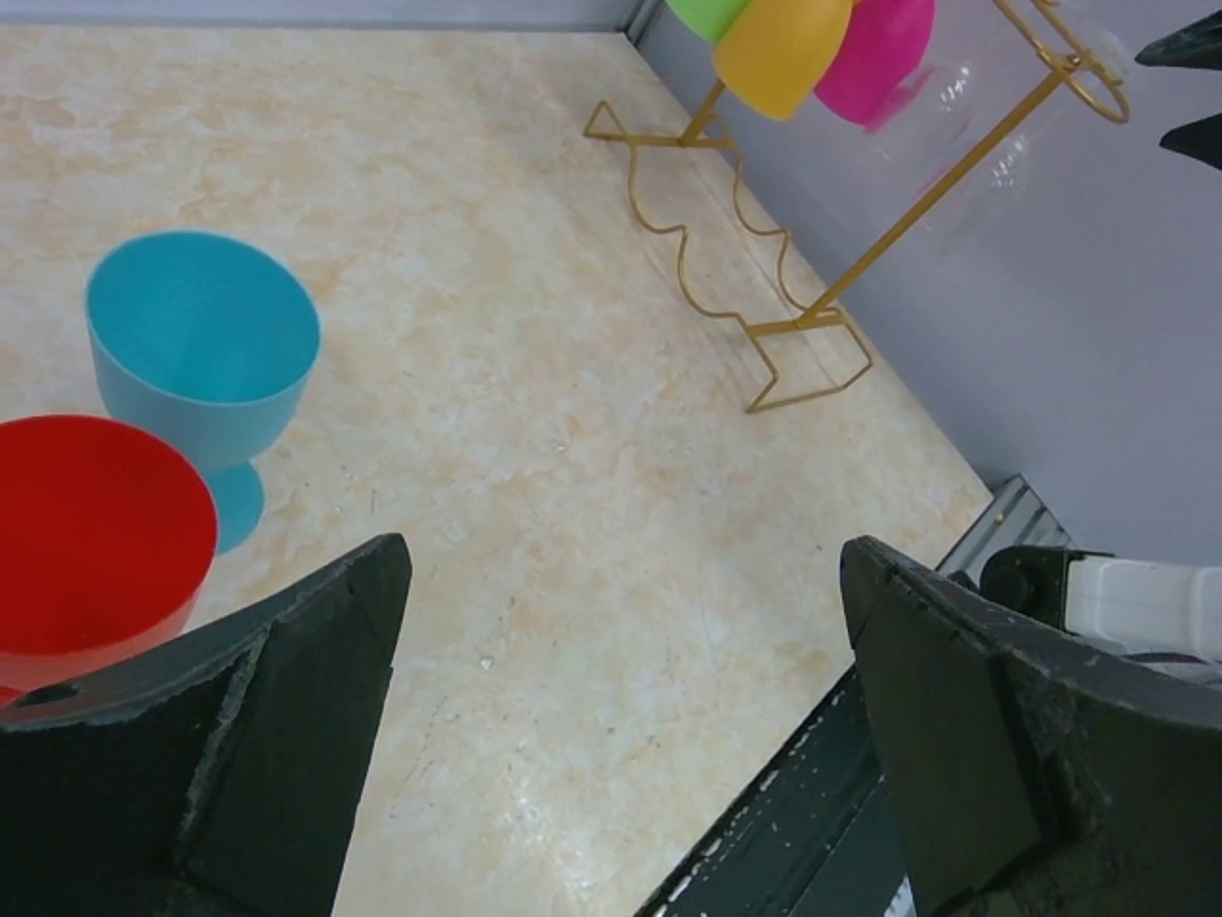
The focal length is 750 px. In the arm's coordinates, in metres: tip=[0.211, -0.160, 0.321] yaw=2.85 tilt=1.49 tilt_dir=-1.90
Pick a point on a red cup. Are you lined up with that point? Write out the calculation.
Red cup: at (107, 516)
Spot straight below the gripper: (366, 808)
Offset right in the picture ≈ -0.131 m
Offset up in the picture ≈ 0.070 m
Picture right, in the arm's axes = (cos(yaw), sin(yaw)) = (cos(2.85), sin(2.85)) = (-0.958, 0.287)
Picture up, in the arm's axes = (-sin(yaw), cos(yaw)) = (-0.287, -0.958)
Move = offset right * picture right + offset up * picture up = -0.131 * (-0.958, 0.287) + 0.070 * (-0.287, -0.958) = (0.105, -0.105) m
Target = tip + move = (0.211, -0.160) + (0.105, -0.105) = (0.316, -0.265) m
Distance to move = sqrt(0.105^2 + (-0.105)^2) = 0.148 m
Lined up (within 0.02 m)? 0.148 >= 0.02, so no
